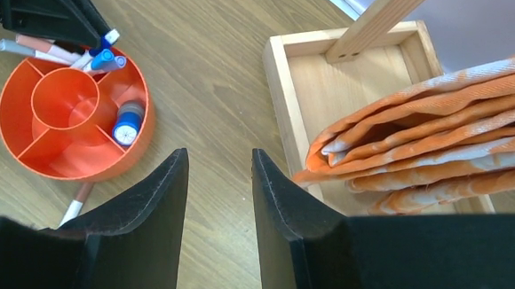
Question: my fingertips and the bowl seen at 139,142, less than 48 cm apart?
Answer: yes

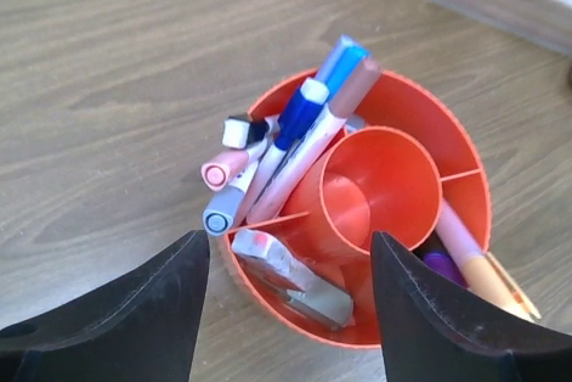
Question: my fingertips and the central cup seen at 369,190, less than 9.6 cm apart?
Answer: no

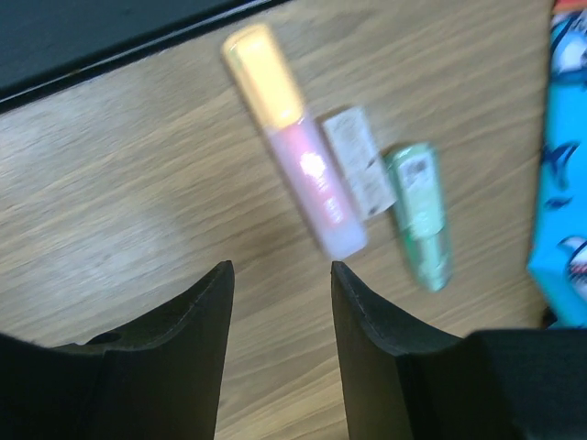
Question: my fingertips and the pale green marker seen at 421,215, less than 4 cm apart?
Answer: no

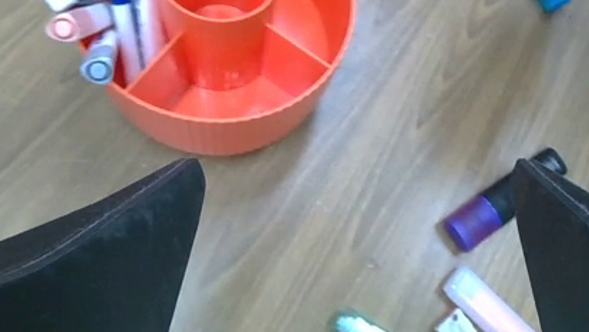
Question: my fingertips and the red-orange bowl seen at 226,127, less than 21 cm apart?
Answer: yes

